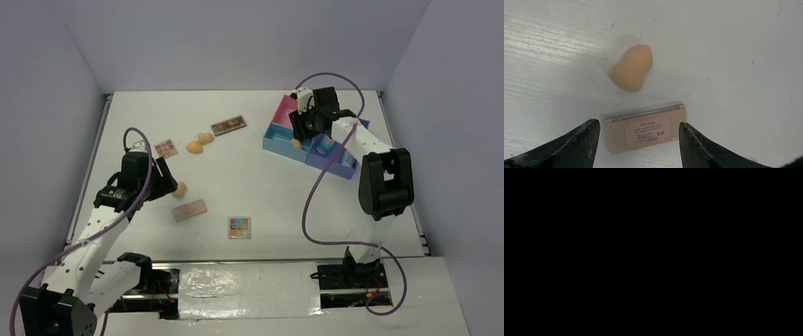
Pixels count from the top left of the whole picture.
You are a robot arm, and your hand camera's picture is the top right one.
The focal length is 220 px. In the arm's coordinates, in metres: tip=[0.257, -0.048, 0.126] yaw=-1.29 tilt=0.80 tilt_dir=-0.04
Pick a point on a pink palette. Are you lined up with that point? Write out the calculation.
Pink palette: pixel (645, 128)
Spot straight below the gripper: (611, 103)
Offset right in the image ≈ 0.041 m
Offset up in the image ≈ -0.032 m
Image right, in the arm's axes = (cos(yaw), sin(yaw)) = (cos(-1.29), sin(-1.29)) = (0.277, -0.961)
Image up, in the arm's axes = (-sin(yaw), cos(yaw)) = (0.961, 0.277)
Move = offset right × image right + offset up × image up = 0.041 × (0.277, -0.961) + (-0.032) × (0.961, 0.277) = (-0.019, -0.048) m
Target = tip + move = (0.257, -0.048) + (-0.019, -0.048) = (0.238, -0.096) m
Length of the move = √((-0.019)² + (-0.048)²) = 0.052 m
Lined up (within 0.02 m)? 0.052 ≥ 0.02, so no
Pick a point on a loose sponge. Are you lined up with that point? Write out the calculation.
Loose sponge: pixel (631, 68)
Spot straight below the gripper: (611, 103)
Offset right in the image ≈ 0.017 m
Offset up in the image ≈ 0.042 m
Image right, in the arm's axes = (cos(yaw), sin(yaw)) = (cos(-1.29), sin(-1.29)) = (0.277, -0.961)
Image up, in the arm's axes = (-sin(yaw), cos(yaw)) = (0.961, 0.277)
Move = offset right × image right + offset up × image up = 0.017 × (0.277, -0.961) + 0.042 × (0.961, 0.277) = (0.045, -0.005) m
Target = tip + move = (0.257, -0.048) + (0.045, -0.005) = (0.302, -0.053) m
Length of the move = √(0.045² + (-0.005)²) = 0.045 m
Lined up (within 0.02 m)? 0.045 ≥ 0.02, so no
